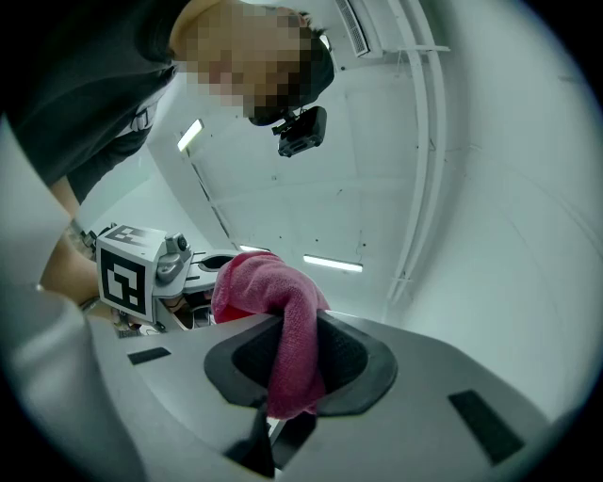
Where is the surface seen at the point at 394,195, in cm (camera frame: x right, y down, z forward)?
(140.2, -71.4, 187.2)

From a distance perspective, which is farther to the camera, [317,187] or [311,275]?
[311,275]

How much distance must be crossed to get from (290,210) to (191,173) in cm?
341.5

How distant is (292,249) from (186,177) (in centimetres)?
384.9

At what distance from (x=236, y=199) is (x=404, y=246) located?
3.759 m

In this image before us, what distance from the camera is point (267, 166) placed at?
99.87 inches

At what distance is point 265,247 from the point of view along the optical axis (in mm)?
4375

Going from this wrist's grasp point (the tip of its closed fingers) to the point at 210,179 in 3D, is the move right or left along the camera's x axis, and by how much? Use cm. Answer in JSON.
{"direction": "left", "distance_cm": 257.6}

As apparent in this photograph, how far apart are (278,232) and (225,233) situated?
2.482 m

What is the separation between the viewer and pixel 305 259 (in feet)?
9.526

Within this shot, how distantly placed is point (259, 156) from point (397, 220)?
2.755 meters

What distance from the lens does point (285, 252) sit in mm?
4104

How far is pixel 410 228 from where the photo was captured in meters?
1.487

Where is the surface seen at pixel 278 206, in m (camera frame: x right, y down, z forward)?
(-0.506, -0.794, 3.069)

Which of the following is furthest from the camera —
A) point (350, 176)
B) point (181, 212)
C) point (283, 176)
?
point (181, 212)

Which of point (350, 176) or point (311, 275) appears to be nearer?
point (350, 176)

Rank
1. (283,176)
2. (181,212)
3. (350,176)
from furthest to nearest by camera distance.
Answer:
(181,212)
(283,176)
(350,176)

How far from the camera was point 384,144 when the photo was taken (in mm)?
1520

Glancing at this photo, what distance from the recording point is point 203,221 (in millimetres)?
4051

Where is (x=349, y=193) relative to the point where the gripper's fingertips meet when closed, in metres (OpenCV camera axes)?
(0.789, -0.858, 2.093)

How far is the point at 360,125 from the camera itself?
1.505m

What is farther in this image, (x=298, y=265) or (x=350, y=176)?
(x=298, y=265)

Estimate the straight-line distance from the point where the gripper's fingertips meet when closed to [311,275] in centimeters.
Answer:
403.9

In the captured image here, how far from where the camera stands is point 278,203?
3.011 metres

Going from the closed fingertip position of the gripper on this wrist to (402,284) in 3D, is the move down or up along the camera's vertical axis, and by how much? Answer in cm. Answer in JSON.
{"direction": "down", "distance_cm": 70.2}

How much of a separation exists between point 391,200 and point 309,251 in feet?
7.309

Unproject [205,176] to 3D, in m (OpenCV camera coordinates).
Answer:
(-2.768, -1.920, 3.468)
